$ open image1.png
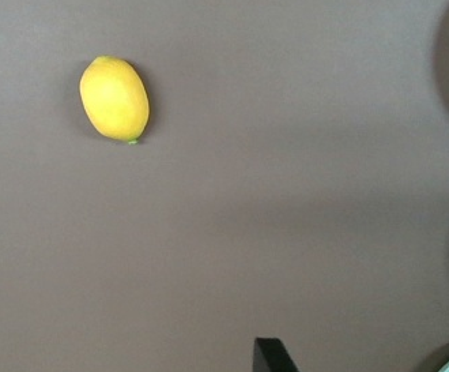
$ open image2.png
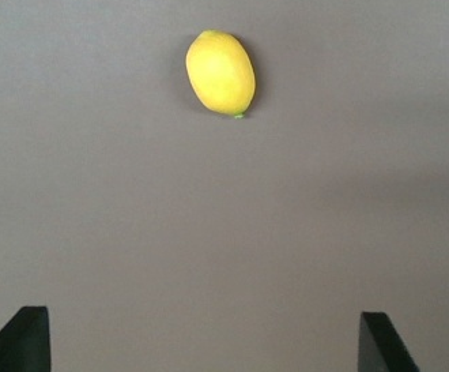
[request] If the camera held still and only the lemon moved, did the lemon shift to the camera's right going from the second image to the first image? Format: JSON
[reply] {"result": "no"}
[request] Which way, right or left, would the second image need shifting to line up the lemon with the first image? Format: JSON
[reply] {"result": "left"}
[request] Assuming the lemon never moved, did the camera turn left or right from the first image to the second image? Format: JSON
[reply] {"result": "left"}
